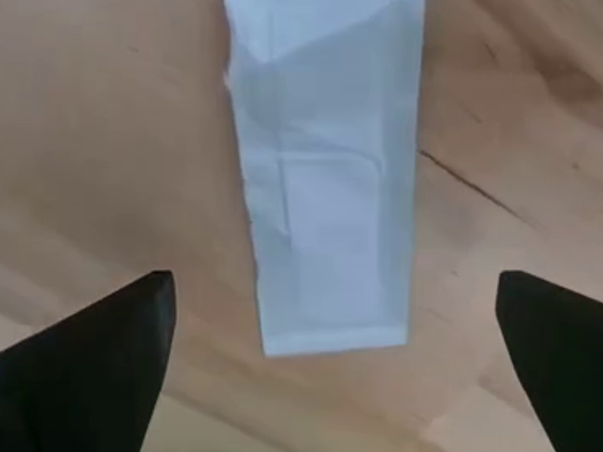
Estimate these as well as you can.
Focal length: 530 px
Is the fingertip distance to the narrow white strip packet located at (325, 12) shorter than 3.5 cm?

No

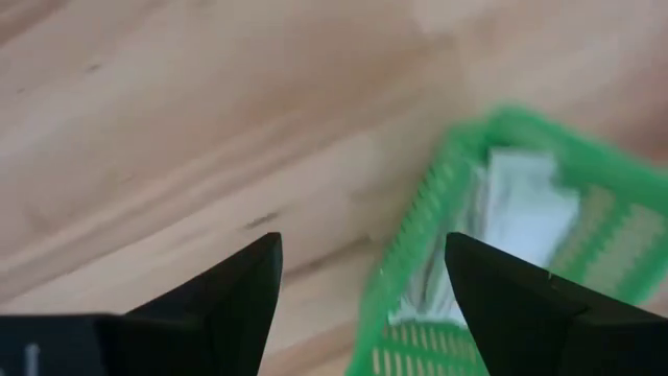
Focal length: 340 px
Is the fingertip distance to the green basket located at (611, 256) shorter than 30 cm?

Yes

